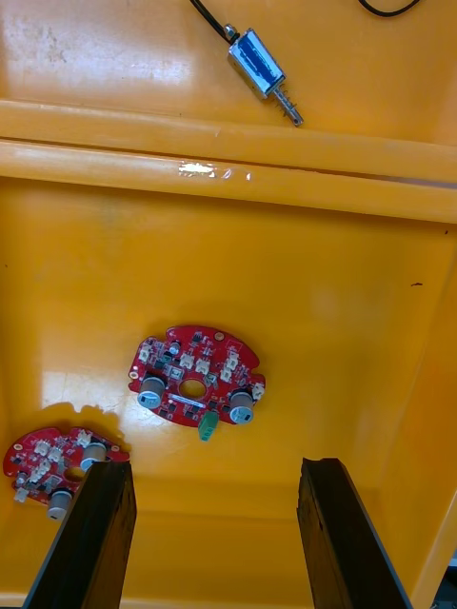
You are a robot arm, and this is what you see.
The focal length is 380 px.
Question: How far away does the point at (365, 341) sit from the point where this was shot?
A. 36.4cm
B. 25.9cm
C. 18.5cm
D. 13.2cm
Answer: B.

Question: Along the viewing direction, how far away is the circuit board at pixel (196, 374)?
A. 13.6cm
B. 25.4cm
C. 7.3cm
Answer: B.

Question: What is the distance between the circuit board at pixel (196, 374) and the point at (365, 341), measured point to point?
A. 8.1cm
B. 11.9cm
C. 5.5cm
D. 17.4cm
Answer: B.

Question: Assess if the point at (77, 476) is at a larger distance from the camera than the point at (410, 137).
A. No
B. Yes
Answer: B.

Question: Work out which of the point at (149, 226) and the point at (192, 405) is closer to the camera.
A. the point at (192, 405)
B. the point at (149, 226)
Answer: B.

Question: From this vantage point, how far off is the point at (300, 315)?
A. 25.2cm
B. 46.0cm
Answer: A.

